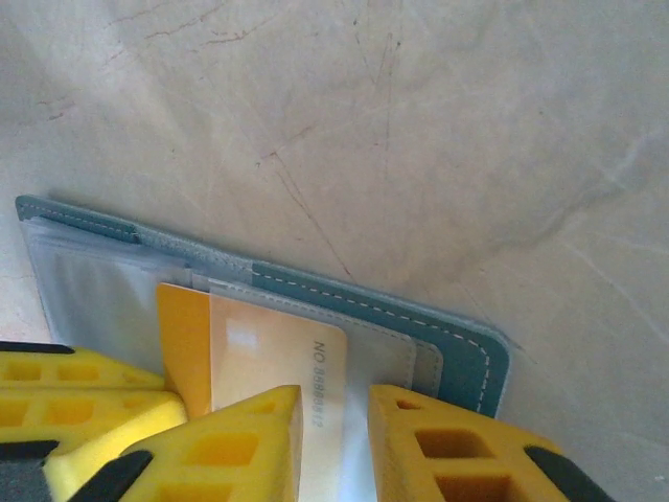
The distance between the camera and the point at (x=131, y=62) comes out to 0.10m.
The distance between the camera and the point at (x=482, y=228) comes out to 0.07m.
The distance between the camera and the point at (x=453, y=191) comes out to 0.07m.
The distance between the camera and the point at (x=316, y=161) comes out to 0.08m.
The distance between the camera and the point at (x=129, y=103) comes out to 0.10m.
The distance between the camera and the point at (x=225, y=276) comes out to 0.10m.
